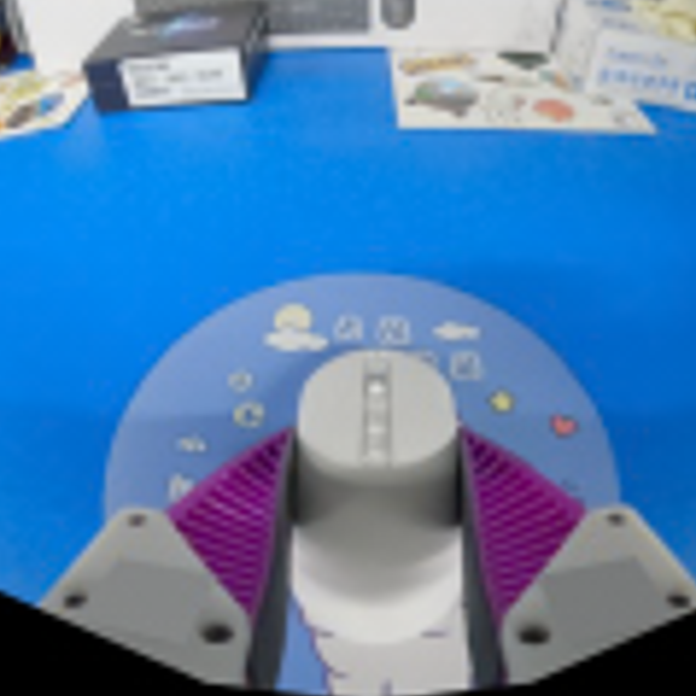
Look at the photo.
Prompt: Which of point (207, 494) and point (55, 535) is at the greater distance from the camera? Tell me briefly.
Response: I'd go with point (55, 535).

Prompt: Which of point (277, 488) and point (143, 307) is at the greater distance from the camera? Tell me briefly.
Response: I'd go with point (143, 307).

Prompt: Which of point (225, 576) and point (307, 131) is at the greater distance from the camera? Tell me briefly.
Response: I'd go with point (307, 131).

